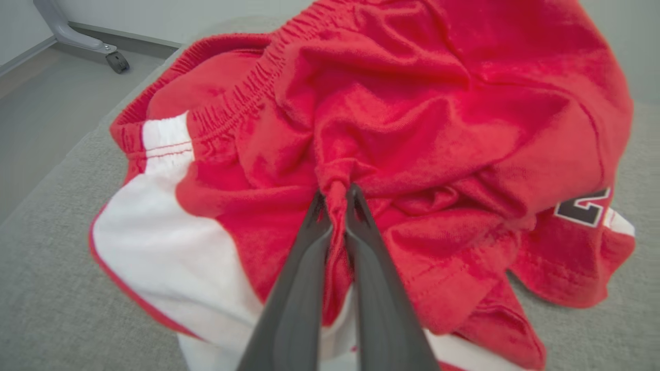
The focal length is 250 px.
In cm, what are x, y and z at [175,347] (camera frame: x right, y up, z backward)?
(-6.3, -6.9, -9.9)

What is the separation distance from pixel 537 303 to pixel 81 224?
0.23 m

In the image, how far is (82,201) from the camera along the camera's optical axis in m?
0.13

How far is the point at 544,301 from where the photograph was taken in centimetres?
11.5

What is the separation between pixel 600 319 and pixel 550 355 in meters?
0.04

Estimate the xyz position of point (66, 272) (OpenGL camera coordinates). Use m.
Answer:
(-0.124, -0.044, -0.111)

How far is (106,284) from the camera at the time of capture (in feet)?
0.36

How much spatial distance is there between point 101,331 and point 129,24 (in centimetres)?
88.6

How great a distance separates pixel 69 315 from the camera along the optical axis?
103mm

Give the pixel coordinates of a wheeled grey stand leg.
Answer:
(77,38)

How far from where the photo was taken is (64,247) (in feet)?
0.38

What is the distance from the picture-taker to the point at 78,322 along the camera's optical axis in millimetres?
102

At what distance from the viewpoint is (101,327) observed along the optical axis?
0.10 metres

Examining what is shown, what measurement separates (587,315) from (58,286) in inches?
9.77

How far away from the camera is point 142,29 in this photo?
2.207 feet
